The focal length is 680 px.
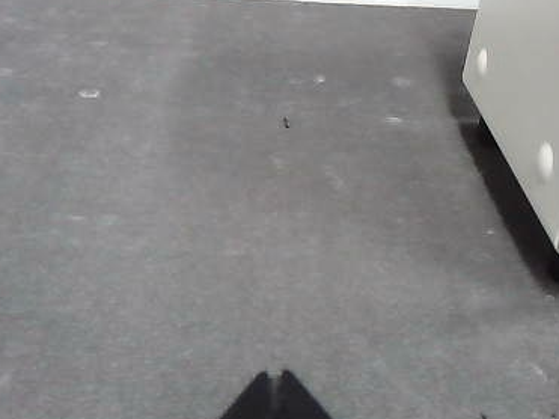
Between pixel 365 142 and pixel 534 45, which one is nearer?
pixel 534 45

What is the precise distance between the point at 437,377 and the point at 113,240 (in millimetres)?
175

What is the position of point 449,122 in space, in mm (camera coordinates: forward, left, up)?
(490, -121, 62)

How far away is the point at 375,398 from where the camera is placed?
0.898ft

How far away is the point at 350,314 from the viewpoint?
0.32m

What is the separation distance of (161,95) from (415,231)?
22.8cm

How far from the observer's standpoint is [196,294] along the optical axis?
0.32 m

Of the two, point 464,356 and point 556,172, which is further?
point 556,172

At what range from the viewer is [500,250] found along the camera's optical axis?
36.2cm

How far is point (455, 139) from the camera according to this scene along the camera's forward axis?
470mm

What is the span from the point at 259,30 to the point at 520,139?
1.089 feet

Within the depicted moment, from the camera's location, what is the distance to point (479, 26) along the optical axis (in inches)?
17.23

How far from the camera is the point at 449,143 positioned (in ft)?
1.52

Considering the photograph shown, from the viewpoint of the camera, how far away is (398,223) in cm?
38.0

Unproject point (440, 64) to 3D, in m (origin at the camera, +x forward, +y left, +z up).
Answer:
(0.586, -0.137, 0.124)

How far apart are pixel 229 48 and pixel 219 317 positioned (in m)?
0.34

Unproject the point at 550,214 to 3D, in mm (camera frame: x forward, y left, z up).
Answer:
(324, -128, -3)

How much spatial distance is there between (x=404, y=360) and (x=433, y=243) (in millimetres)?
92

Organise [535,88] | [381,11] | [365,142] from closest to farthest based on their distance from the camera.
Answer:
[535,88], [365,142], [381,11]

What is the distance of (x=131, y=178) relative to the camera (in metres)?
0.40

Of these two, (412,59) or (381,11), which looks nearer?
(412,59)

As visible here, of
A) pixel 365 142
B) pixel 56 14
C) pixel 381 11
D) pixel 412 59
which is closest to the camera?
pixel 365 142

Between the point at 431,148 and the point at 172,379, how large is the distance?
0.26 meters
